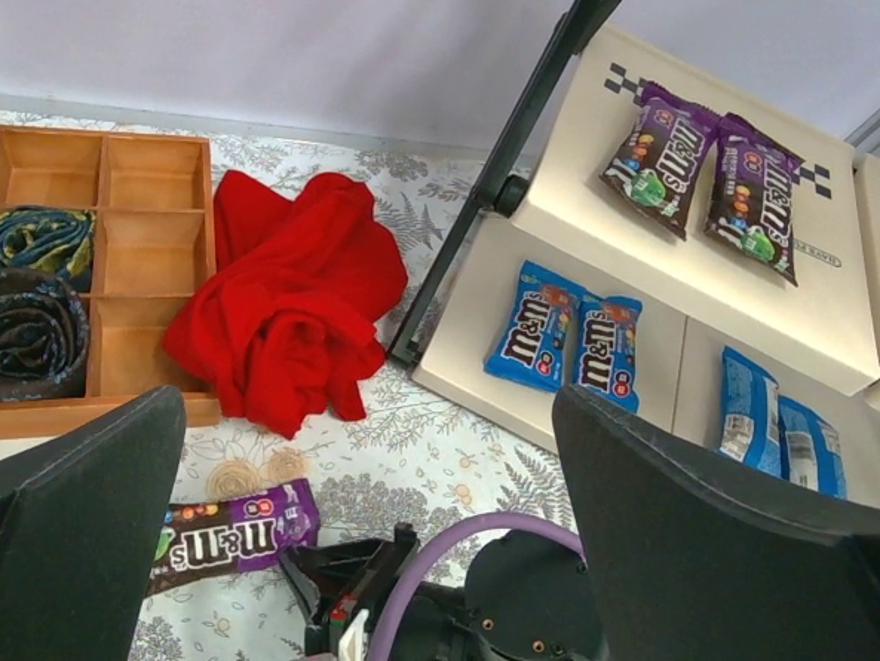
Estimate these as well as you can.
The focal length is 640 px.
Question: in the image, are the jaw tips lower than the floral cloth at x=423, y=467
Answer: no

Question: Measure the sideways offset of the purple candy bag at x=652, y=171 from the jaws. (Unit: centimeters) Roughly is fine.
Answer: 17 centimeters to the right

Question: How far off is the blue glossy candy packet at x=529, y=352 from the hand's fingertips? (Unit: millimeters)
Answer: 412 millimeters

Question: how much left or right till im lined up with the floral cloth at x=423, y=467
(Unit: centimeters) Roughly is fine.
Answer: 4 centimeters to the right

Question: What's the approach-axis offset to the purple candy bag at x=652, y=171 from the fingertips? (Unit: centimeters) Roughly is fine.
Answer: 23 centimeters

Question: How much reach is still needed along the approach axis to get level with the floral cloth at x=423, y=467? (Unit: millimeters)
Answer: 152 millimeters

